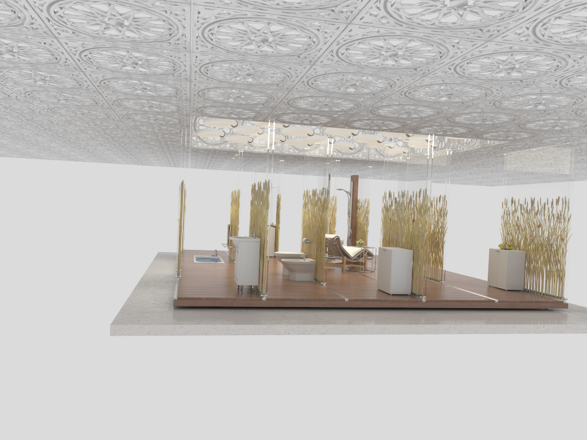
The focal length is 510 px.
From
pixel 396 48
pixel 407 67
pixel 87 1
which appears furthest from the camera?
pixel 407 67

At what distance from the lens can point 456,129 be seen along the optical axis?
8.65 m

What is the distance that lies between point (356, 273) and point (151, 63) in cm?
675

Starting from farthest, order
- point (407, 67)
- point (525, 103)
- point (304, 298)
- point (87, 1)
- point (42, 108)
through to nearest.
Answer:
point (42, 108)
point (304, 298)
point (525, 103)
point (407, 67)
point (87, 1)

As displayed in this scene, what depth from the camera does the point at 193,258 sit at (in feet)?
40.7

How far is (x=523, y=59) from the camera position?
15.7 feet

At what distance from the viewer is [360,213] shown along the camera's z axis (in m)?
14.6

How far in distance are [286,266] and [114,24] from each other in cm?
576

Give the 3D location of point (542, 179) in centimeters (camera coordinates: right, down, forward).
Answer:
(438, -72, 897)

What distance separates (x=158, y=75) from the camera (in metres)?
5.97

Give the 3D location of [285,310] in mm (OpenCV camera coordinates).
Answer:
(-111, 1309, 7324)

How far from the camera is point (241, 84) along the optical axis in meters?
6.21

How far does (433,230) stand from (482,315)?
2888 millimetres

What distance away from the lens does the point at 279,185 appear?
13.5 m

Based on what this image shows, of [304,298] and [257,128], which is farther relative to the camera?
[257,128]

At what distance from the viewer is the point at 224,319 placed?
6.58m

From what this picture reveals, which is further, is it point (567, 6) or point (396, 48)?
point (396, 48)

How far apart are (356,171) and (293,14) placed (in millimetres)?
11297

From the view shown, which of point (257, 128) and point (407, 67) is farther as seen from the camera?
point (257, 128)

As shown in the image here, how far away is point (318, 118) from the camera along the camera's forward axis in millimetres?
8241

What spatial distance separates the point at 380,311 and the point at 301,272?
2.16m

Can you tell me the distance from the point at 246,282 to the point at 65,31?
4274mm

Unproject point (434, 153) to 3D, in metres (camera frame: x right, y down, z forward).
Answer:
(2.86, -1.35, 10.28)
